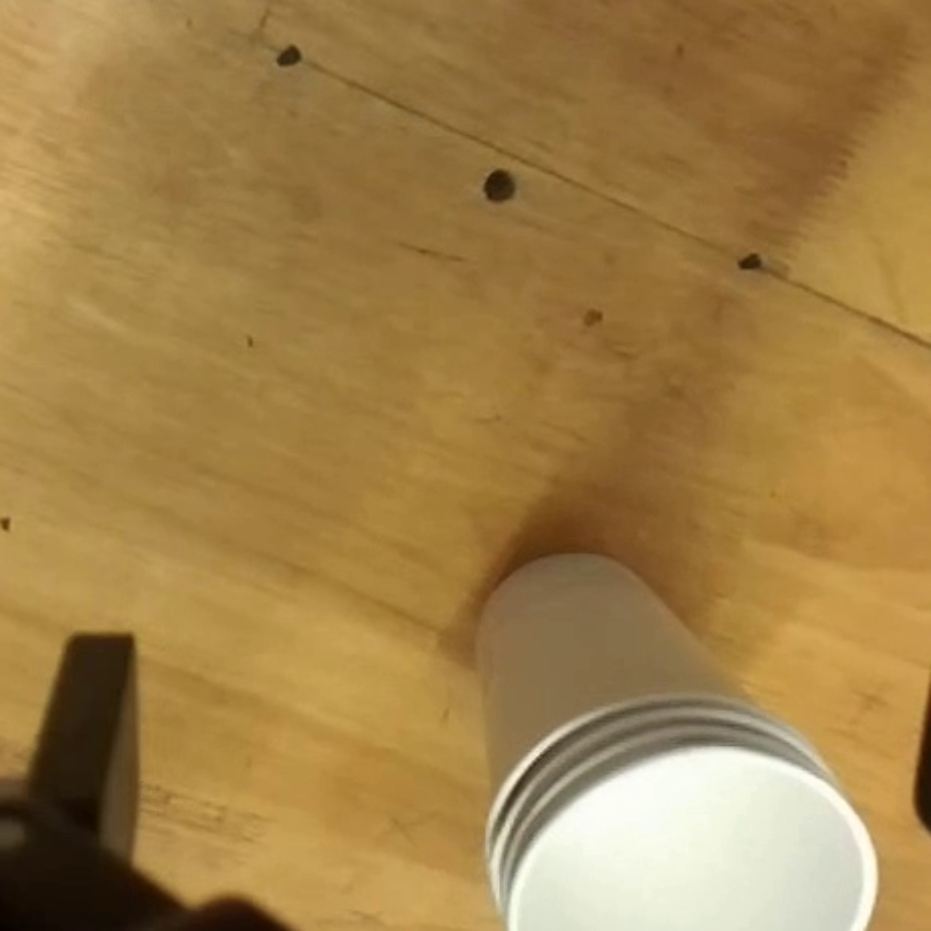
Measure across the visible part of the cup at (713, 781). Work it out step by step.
Real size ≈ 7.9 cm
Opposite edges: (493, 791), (832, 776)
Apparent size = sqrt((832 - 493)^2 + (791 - 776)^2) = 339 px
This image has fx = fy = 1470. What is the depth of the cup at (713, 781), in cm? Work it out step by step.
Distance from the camera = focal length * real size / apparent size = 1470 * 7.9 / 339 = 34.3 cm
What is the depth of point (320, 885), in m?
0.510
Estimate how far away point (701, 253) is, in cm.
42.5
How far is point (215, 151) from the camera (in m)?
0.409
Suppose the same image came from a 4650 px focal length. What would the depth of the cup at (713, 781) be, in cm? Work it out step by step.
Distance from the camera = focal length * real size / apparent size = 4650 * 7.9 / 339 = 108.4 cm
